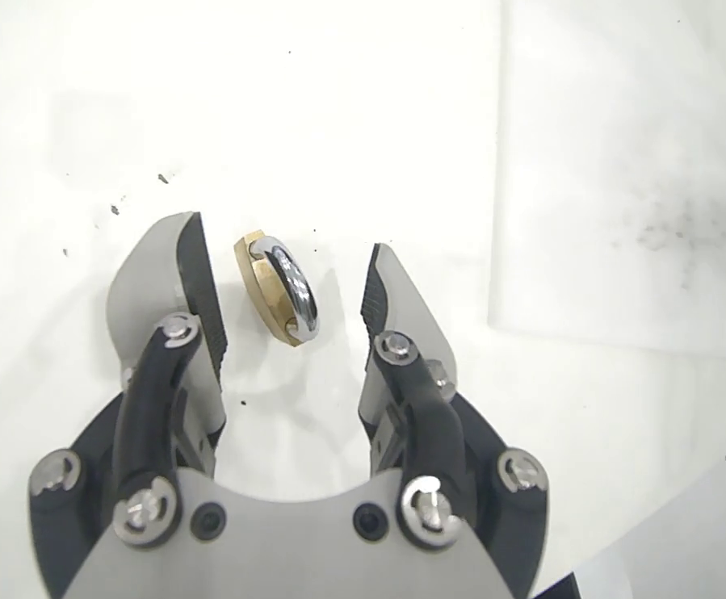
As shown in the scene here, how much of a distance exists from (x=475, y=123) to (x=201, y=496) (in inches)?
8.43

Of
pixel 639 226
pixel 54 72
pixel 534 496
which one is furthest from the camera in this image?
pixel 639 226

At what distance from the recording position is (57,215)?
0.436 ft

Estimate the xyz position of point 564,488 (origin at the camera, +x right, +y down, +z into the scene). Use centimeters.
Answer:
(11.2, 10.6, 24.3)

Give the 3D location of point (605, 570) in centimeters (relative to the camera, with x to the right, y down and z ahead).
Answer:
(38.8, 43.4, 69.5)

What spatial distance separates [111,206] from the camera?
0.14m

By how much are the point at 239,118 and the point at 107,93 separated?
0.06 meters

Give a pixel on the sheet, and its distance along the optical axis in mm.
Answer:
(642,176), 261 mm

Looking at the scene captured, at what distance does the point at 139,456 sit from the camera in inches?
2.49

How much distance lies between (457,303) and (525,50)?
0.513 feet

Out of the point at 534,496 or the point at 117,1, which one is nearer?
the point at 534,496

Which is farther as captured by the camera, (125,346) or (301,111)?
(301,111)

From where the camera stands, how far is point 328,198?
0.18m

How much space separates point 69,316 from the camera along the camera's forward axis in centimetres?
13.7

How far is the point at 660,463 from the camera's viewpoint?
277 mm

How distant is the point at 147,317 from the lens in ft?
0.28

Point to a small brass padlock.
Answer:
(275, 295)

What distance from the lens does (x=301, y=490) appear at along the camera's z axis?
180 millimetres

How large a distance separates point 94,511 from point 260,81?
0.563 ft
